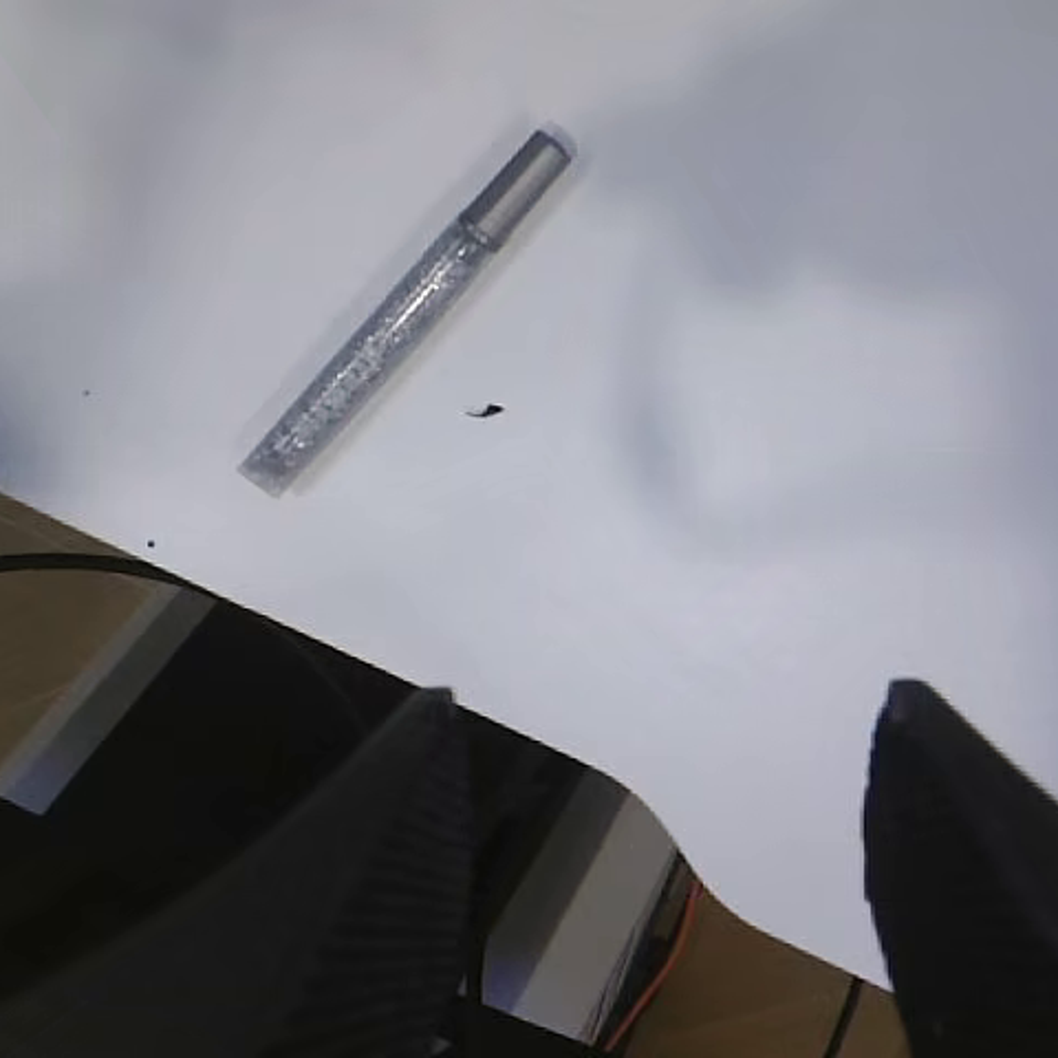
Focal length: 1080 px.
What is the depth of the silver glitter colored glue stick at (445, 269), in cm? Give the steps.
True size ≈ 12.9 cm
Edge pixels: (259, 484), (559, 140)
Size in pixels = √((559 − 259)² + (484 − 140)²) = 456 px
Distance from the camera = focal length × true size / size in pixels = 1080 × 12.9 / 456 = 30.6 cm
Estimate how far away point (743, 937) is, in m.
1.13
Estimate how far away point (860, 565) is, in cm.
30.6
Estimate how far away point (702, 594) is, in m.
0.31
